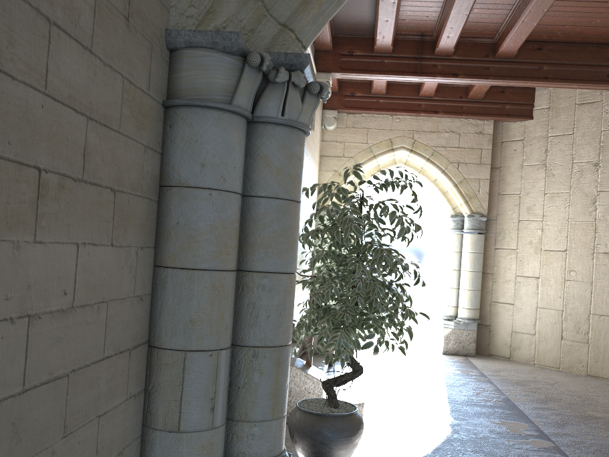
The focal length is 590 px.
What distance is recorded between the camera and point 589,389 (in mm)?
5682

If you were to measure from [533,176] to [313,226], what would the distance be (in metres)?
2.72

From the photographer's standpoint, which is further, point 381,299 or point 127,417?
point 381,299

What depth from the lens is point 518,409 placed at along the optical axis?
4649 mm

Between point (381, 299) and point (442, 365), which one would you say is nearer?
point (381, 299)

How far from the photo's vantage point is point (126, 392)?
158cm

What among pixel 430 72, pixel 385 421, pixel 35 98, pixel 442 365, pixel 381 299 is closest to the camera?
pixel 35 98

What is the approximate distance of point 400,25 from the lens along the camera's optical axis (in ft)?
18.5

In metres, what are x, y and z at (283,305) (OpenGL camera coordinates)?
(-0.07, -0.24, -1.87)

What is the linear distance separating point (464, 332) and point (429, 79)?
3.15 meters

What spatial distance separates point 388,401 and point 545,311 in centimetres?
310

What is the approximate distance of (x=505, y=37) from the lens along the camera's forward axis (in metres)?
5.36

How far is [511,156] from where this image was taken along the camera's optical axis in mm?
7376

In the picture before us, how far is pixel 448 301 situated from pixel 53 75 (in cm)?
684

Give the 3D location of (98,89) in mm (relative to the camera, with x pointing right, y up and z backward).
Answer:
(-454, 304, -1326)

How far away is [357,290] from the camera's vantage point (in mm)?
2915

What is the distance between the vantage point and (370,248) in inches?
116

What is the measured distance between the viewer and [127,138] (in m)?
1.49

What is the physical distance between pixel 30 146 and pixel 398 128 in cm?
671

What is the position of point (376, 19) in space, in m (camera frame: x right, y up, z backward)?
(0.61, 1.79, -5.14)

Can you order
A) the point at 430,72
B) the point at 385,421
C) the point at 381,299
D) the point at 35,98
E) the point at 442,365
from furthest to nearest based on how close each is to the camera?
the point at 442,365 → the point at 430,72 → the point at 385,421 → the point at 381,299 → the point at 35,98

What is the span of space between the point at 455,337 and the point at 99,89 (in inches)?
259
